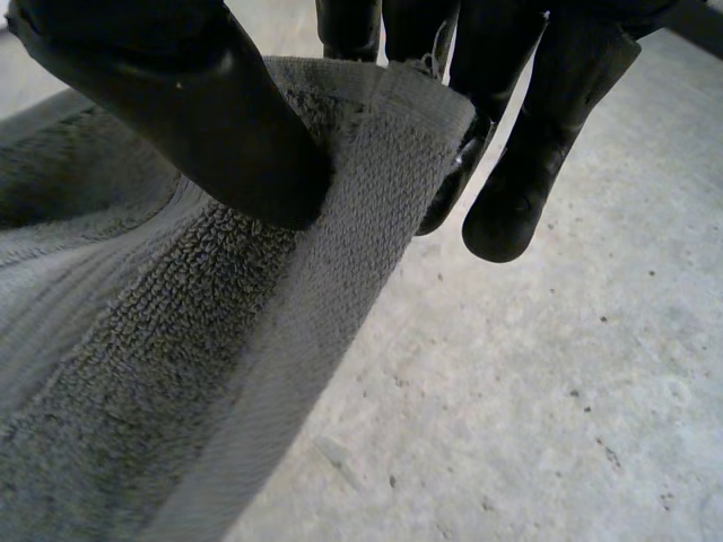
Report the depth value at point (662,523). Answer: 49.2 cm
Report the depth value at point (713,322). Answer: 63.2 cm
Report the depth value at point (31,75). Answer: 71.0 cm
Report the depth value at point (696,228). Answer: 72.0 cm
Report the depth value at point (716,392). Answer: 57.7 cm
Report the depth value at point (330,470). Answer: 48.8 cm
